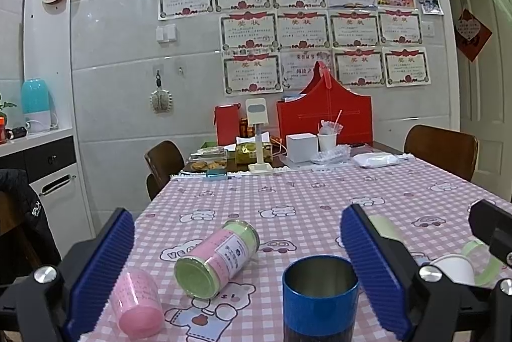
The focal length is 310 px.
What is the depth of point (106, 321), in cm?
31.3
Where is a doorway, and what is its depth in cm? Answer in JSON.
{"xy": [491, 83], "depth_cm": 178.9}
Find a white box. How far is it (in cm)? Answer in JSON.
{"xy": [302, 146], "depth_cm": 108.9}
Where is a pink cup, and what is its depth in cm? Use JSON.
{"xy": [134, 296], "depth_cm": 29.6}
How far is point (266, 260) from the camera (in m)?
0.463
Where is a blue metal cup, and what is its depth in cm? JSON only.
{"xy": [321, 285], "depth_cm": 25.1}
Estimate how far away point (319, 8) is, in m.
1.436
